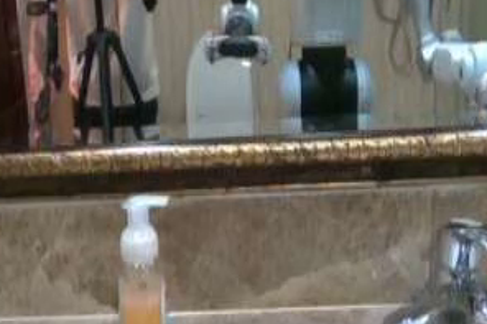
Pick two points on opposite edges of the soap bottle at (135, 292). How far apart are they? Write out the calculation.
Physical size ≈ 4.9 cm
Edges: (118, 293), (163, 292)
Size in pixels = √((163 − 118)² + (293 − 292)²) = 45 px
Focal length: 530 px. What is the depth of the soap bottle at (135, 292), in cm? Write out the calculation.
Distance from the camera = focal length × physical size / size in pixels = 530 × 4.9 / 45 = 57.7 cm
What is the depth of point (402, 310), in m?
0.643
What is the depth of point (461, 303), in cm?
59.5
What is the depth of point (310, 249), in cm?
69.4
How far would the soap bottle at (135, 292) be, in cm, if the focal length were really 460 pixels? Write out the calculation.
Distance from the camera = focal length × physical size / size in pixels = 460 × 4.9 / 45 = 50.1 cm
